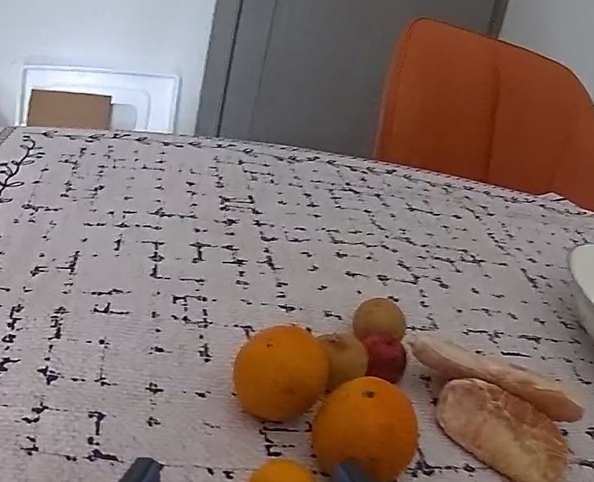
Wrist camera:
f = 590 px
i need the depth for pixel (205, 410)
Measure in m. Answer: About 0.226 meters.
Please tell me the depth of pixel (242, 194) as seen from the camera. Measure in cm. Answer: About 43.1 centimeters.
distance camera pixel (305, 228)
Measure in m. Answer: About 0.397 meters.
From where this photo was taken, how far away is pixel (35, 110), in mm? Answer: About 1554 millimeters.
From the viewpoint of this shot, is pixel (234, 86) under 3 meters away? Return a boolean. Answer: True
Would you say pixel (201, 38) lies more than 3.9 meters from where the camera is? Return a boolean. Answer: False
